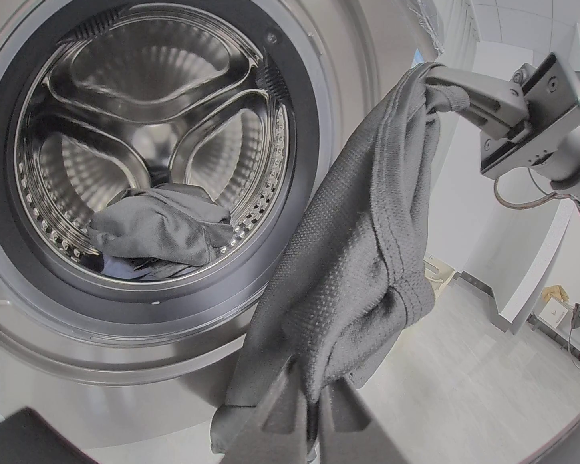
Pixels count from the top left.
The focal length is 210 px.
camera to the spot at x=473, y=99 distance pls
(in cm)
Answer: Roughly 8.8 centimeters from the viewpoint.
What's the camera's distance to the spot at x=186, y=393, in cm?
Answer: Close to 23.2 centimeters.
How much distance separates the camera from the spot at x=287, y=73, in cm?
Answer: Maybe 17.1 centimeters.
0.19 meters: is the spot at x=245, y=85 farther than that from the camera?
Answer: Yes
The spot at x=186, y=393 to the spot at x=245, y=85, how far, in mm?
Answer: Just about 558 millimeters.
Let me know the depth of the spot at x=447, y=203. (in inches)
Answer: 75.8 inches from the camera.
